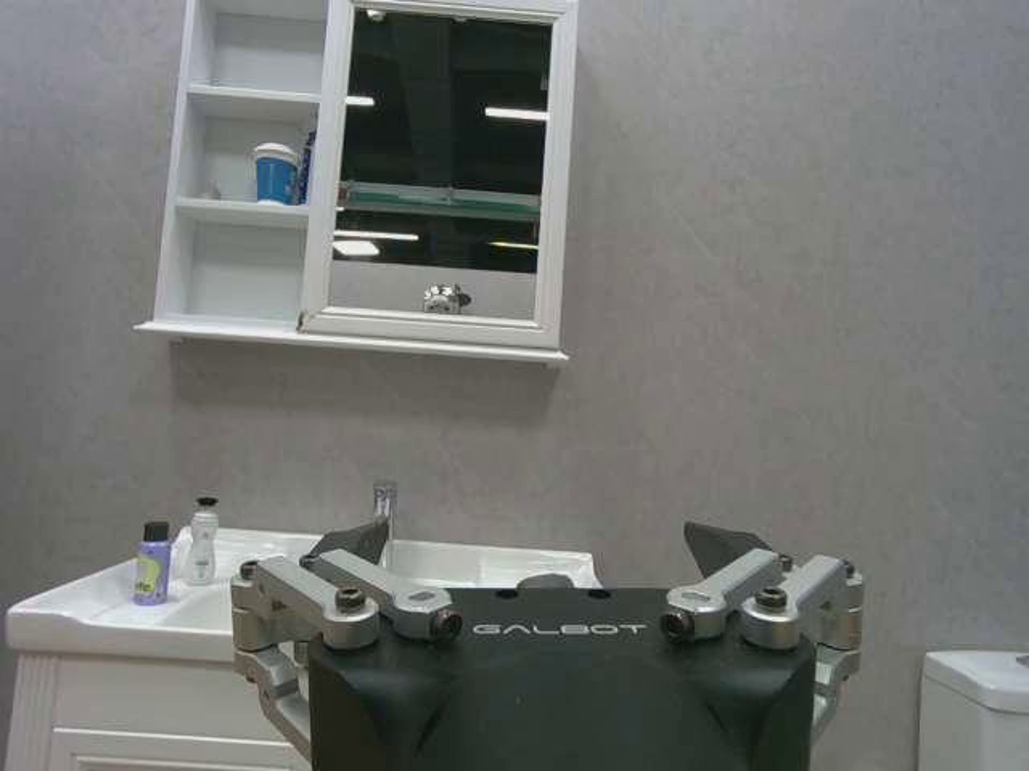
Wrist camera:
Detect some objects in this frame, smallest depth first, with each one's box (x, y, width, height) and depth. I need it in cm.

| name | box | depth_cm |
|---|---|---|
| purple bottle | [133, 520, 39, 86] | 93.4 |
| white bottle with black cap | [185, 496, 34, 89] | 105.5 |
| white toilet | [918, 651, 111, 120] | 112.0 |
| silver faucet | [373, 479, 24, 90] | 115.3 |
| white mirror cabinet | [138, 0, 439, 365] | 118.8 |
| blue paper cup | [254, 143, 43, 61] | 119.3 |

